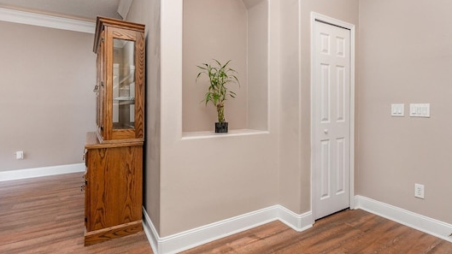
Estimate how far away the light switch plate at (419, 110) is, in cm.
236.3
